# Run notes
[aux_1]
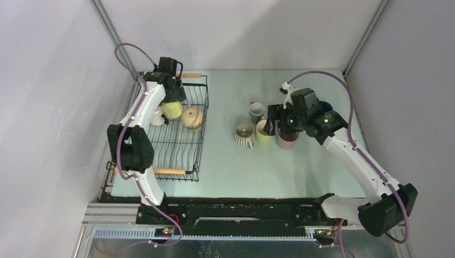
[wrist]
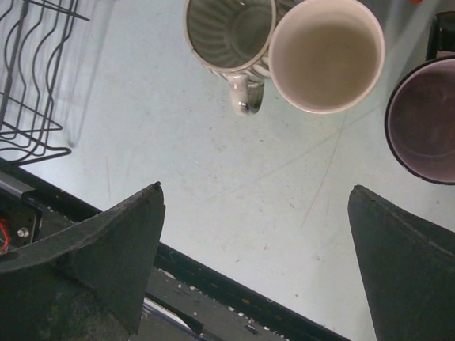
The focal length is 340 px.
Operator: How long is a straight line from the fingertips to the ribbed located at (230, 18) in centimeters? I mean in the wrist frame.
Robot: approx. 24.9 centimeters
